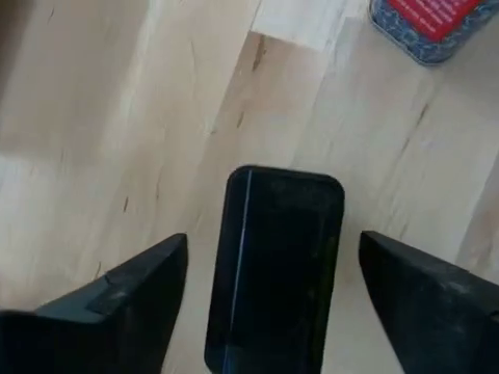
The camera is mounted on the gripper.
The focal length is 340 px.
1. lateral delta fingertips to the dark green square tin at x=284, y=281
Reply in plain English.
0.001 m to the right, more or less.
